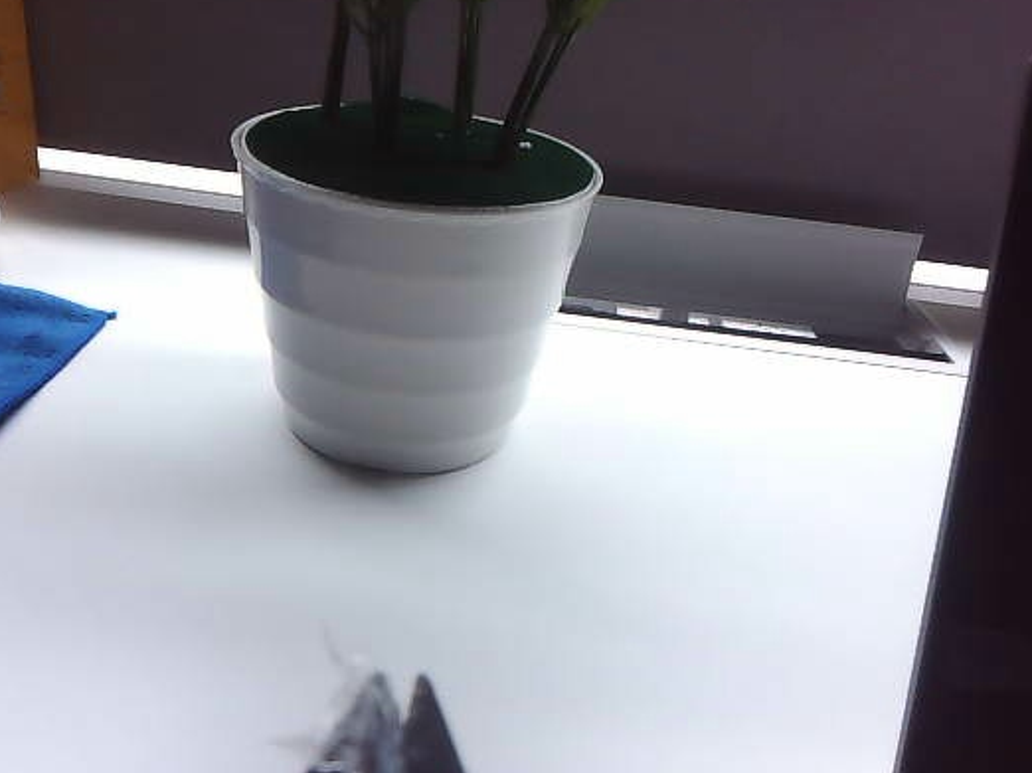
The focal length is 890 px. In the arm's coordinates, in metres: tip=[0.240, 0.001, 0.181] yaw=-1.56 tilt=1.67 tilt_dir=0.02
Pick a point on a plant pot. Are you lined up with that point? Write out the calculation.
Plant pot: at (406, 335)
Where the gripper would land if lowered vertically: below the image
Offset right in the image ≈ -0.019 m
Offset up in the image ≈ 0.256 m
Image right, in the arm's axes = (cos(yaw), sin(yaw)) = (cos(-1.56), sin(-1.56)) = (0.011, -1.000)
Image up, in the arm's axes = (-sin(yaw), cos(yaw)) = (1.000, 0.011)
Move = offset right * image right + offset up * image up = -0.019 * (0.011, -1.000) + 0.256 * (1.000, 0.011) = (0.256, 0.022) m
New position = tip + move = (0.240, 0.001) + (0.256, 0.022) = (0.496, 0.023) m
Length of the move = sqrt(0.256^2 + 0.022^2) = 0.257 m
Lined up (within 0.02 m)? 0.257 >= 0.02, so no
